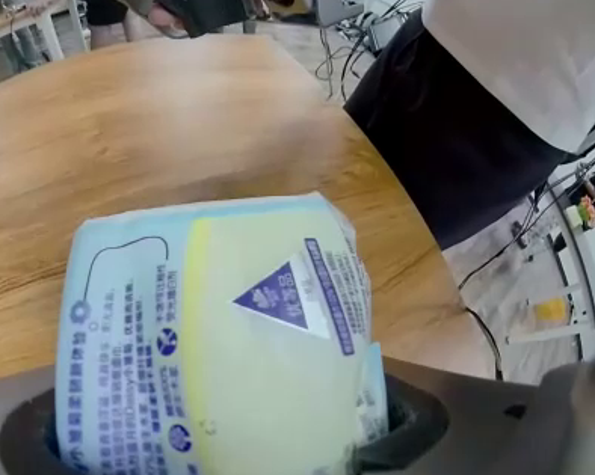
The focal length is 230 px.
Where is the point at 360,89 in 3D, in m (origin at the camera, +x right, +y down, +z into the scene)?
(0.115, -0.244, 0.354)

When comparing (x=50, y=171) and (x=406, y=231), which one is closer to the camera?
(x=50, y=171)

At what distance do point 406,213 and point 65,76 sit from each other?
1.877 ft

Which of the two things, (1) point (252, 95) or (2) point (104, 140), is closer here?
(2) point (104, 140)

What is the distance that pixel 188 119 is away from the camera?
24.1cm

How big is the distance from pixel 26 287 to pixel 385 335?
0.34 meters

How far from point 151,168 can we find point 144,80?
18.6cm

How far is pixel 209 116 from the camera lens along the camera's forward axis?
0.835 ft

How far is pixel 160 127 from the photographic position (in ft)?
0.73

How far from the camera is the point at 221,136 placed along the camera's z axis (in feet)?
0.81

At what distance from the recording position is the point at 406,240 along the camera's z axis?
0.933ft

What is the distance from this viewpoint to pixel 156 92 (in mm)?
245

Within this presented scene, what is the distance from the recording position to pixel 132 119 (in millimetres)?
212

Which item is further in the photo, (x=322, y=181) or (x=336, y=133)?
(x=336, y=133)

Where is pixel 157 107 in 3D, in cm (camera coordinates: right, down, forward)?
(-17.0, -17.3, 23.4)

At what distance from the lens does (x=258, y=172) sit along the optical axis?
24.2 cm

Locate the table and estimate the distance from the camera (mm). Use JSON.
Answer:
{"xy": [85, 153], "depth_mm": 172}

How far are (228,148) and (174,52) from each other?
10.82 inches
